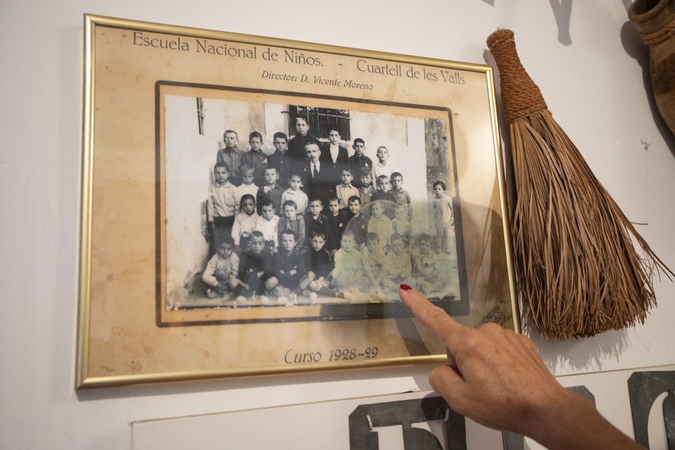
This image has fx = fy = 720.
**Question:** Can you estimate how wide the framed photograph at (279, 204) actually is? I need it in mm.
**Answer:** I'd estimate 389 millimetres.

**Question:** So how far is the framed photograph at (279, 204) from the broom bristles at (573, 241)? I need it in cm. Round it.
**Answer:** About 29 centimetres apart.

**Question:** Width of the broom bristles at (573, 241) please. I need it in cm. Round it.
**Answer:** Roughly 12 centimetres.

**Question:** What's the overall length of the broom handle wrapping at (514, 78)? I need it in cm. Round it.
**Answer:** That's around 9 centimetres.

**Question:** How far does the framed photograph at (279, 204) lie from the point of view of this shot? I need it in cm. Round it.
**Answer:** 66 centimetres.

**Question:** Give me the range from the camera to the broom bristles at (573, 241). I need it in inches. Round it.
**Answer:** Close to 27 inches.

